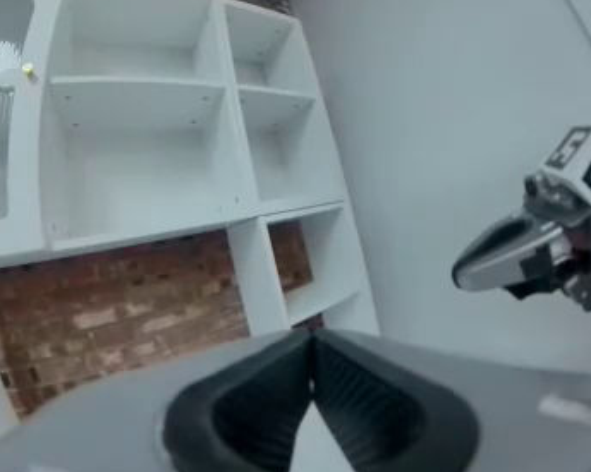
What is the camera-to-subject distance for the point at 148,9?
19.78 inches

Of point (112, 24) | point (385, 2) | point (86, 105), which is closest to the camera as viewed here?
point (86, 105)

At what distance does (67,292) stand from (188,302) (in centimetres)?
34.1

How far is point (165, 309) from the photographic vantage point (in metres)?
0.715

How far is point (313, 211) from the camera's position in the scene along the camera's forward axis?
66.0cm

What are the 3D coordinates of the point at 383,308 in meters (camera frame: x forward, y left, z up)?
(1.108, -0.387, -0.324)

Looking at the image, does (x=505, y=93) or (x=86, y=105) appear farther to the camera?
(x=505, y=93)

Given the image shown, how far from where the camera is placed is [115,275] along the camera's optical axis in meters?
0.645

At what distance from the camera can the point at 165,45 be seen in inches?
26.16

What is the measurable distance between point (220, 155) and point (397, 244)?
0.739m

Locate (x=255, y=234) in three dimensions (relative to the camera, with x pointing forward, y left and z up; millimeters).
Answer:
(603, 94, 3)

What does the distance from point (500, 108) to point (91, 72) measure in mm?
1218

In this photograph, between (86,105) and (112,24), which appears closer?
(86,105)

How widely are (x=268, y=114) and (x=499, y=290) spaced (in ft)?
3.087

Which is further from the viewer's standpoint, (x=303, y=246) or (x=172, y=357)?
(x=303, y=246)

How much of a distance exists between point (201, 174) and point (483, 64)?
942 mm

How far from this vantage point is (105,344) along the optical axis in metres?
0.608

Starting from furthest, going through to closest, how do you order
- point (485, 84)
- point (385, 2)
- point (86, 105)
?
1. point (385, 2)
2. point (485, 84)
3. point (86, 105)

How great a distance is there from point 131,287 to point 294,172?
62.3 cm

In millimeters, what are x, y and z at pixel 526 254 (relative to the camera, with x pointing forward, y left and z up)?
(177, -194, -22)

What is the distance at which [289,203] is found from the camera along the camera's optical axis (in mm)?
620

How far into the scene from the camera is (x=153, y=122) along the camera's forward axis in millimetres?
621

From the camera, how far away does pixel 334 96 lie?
1063mm
